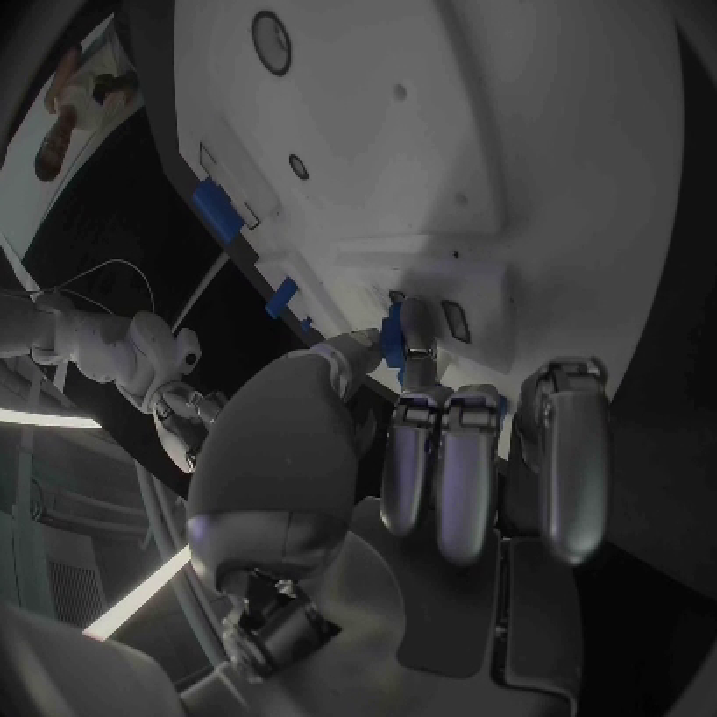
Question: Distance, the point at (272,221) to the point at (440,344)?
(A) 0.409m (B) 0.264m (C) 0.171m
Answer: C

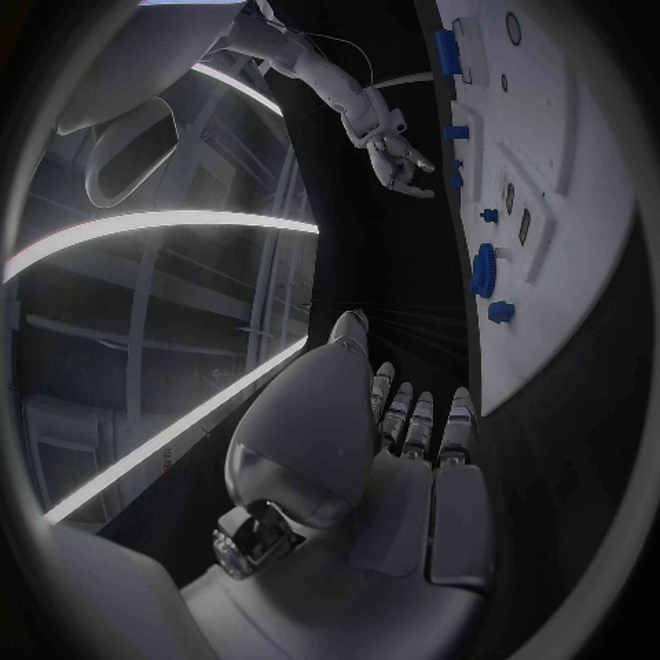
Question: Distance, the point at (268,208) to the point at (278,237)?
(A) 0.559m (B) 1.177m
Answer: A

